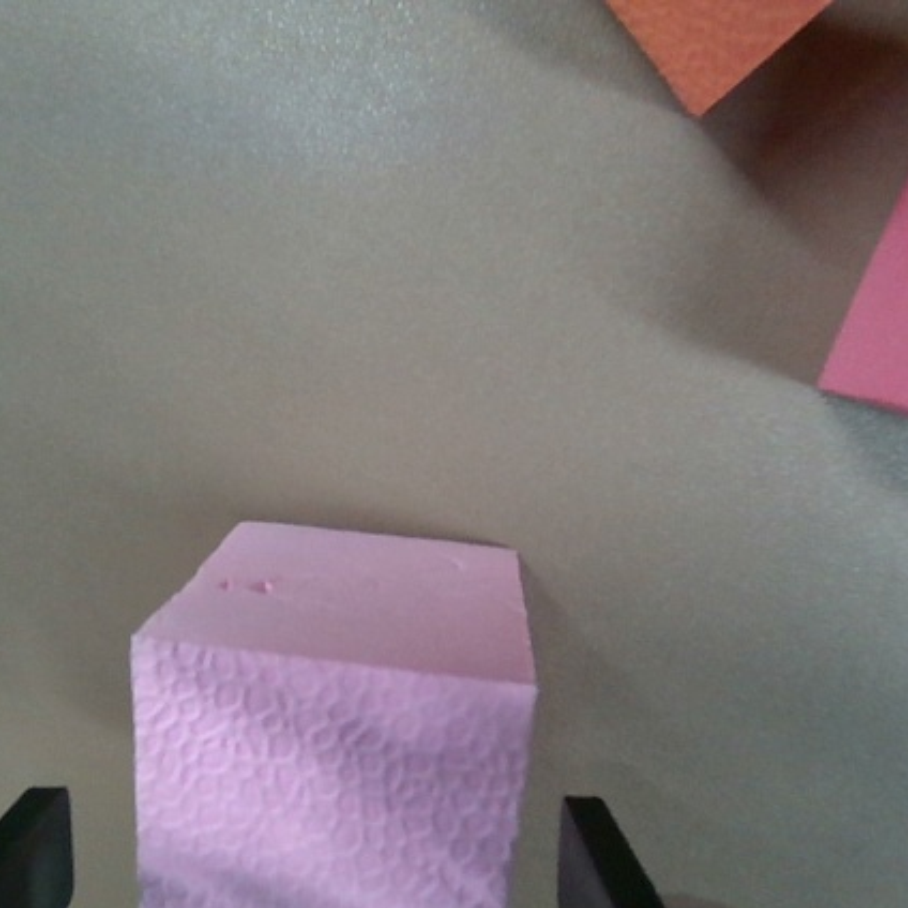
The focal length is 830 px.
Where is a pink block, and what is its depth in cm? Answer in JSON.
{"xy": [335, 690], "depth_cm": 11.9}
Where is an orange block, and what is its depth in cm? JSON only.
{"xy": [707, 43], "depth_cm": 12.6}
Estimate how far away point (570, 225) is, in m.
0.160
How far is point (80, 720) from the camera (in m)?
0.202
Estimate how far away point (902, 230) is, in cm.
14.6
